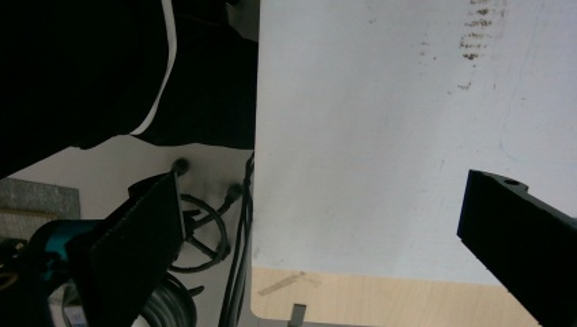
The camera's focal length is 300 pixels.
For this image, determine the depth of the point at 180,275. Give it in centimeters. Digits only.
124.2

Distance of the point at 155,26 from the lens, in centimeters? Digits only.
36.3

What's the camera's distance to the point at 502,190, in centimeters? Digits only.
8.0

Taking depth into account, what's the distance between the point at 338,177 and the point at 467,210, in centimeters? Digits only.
28.6

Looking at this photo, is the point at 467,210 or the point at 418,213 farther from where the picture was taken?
point at 418,213

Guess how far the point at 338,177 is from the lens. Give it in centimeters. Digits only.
38.1

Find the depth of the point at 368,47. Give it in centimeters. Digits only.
32.8

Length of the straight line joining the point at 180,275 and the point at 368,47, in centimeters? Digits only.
122.3

